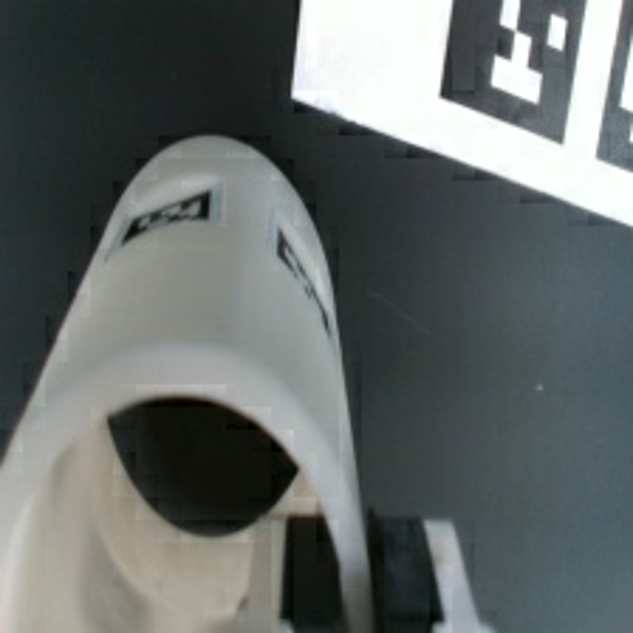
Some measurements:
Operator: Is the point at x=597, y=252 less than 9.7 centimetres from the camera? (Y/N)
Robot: N
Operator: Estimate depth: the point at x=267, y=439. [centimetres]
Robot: The depth is 17 centimetres.
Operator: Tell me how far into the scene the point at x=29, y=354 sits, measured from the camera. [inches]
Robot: It's roughly 6 inches from the lens.
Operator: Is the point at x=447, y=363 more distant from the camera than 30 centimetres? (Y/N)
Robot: N
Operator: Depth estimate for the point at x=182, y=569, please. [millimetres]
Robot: Depth: 116 millimetres.
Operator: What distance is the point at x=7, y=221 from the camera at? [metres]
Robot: Roughly 0.16 metres from the viewpoint.
